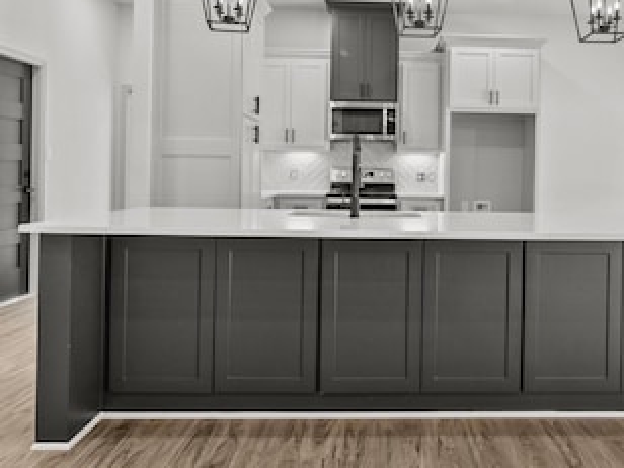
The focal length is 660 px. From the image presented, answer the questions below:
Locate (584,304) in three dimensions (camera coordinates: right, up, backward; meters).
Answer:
(1.30, -0.34, -3.06)

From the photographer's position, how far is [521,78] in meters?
6.33

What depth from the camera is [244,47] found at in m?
4.94

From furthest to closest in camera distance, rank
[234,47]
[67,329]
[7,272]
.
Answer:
[7,272] → [234,47] → [67,329]

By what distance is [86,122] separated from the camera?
6.75 metres

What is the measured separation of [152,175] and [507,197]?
385cm

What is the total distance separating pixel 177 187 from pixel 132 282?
1.91m

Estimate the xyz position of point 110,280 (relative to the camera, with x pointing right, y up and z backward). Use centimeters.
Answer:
(-92, -21, -323)

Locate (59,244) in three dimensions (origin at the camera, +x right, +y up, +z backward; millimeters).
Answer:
(-1029, -32, -2900)

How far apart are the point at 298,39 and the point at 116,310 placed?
14.7ft

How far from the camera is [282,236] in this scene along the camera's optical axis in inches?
114

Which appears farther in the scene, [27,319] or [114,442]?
[27,319]

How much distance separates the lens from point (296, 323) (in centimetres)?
316

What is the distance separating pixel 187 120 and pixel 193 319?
7.26 feet

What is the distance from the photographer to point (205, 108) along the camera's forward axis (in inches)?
196

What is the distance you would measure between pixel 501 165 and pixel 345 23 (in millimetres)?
2246

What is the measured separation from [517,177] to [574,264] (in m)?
4.08

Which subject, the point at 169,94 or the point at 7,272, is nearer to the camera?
the point at 169,94

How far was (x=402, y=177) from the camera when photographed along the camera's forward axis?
694 centimetres

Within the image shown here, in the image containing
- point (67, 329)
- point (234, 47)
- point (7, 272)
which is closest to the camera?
point (67, 329)

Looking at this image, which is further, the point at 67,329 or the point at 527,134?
the point at 527,134

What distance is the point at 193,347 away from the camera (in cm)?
321

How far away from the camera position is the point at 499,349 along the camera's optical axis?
3.11 metres
